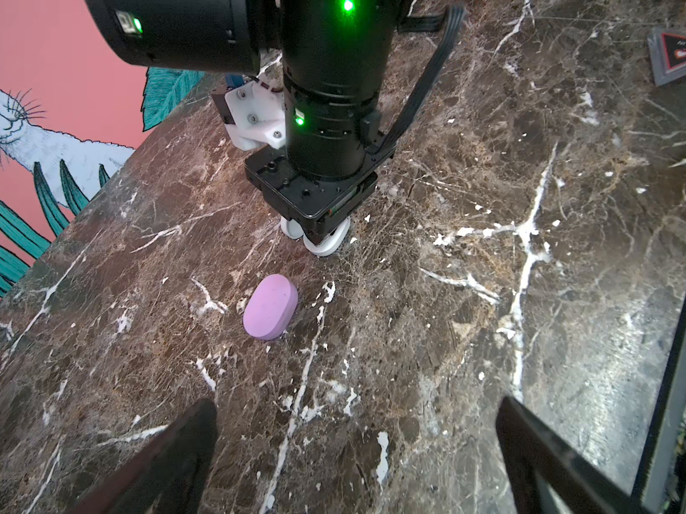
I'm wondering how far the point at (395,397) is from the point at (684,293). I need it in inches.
9.0 inches
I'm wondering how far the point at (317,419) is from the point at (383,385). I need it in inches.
2.5 inches
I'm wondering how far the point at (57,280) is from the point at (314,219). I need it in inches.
18.3 inches
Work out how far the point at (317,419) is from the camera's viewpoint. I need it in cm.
25.1 centimetres
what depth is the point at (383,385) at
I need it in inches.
9.7 inches
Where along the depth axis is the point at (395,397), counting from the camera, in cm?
23.9 centimetres
